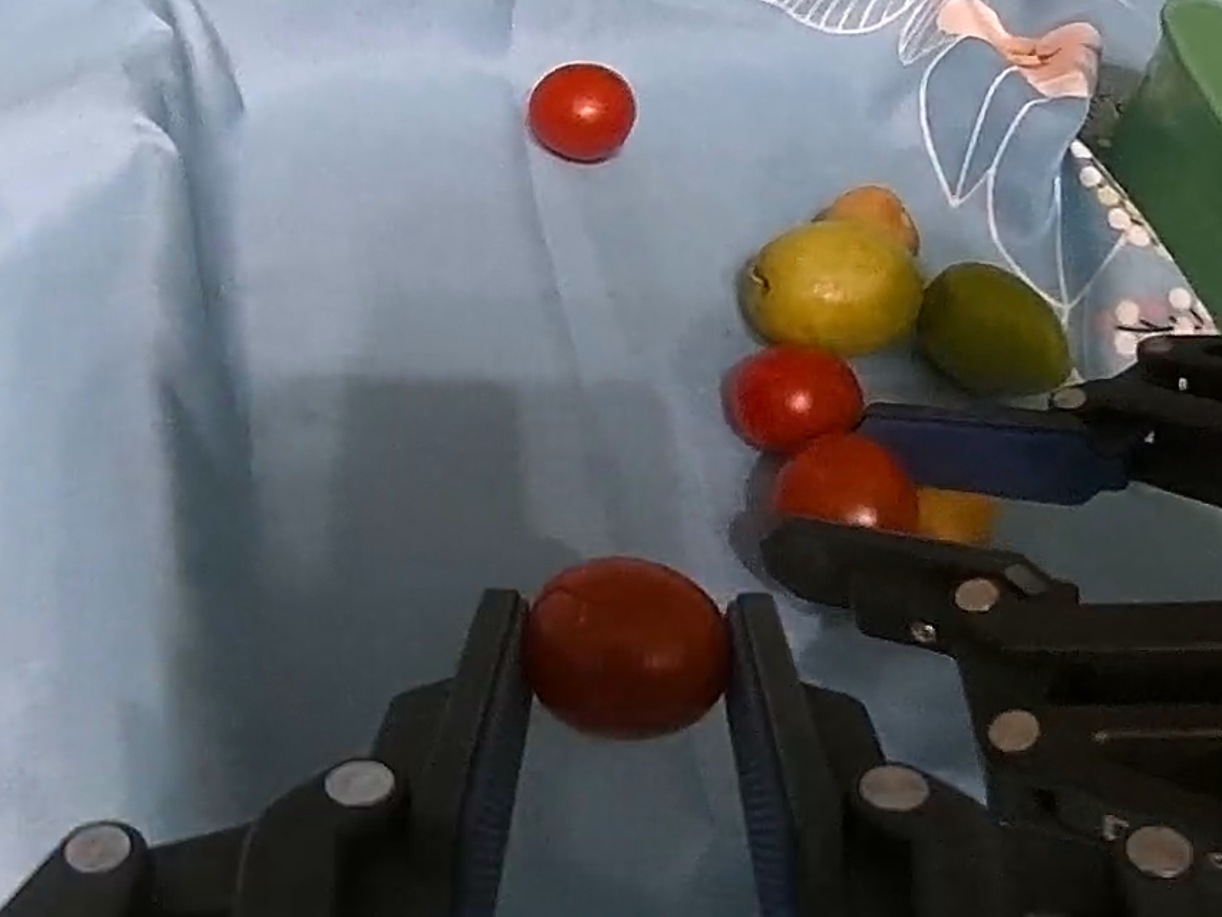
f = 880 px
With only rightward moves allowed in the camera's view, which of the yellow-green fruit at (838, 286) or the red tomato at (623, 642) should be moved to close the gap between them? The red tomato.
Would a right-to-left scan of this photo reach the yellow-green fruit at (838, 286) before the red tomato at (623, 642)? Yes.
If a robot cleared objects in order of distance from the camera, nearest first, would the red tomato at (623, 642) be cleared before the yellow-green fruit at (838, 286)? Yes.
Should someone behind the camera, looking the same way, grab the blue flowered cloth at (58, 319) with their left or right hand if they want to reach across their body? Right.
